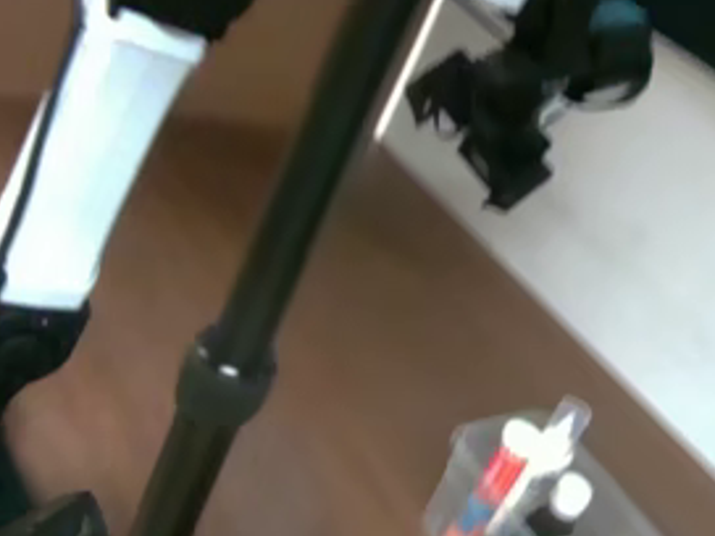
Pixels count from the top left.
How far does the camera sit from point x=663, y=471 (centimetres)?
96.4 centimetres.
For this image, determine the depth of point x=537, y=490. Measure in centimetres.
73.6 centimetres or so.
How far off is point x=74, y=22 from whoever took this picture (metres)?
The depth is 0.493 metres.
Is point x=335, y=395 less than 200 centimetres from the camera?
Yep
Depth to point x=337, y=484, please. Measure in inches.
Around 30.0 inches.
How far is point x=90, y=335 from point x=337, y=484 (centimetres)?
That's roughly 25.4 centimetres.
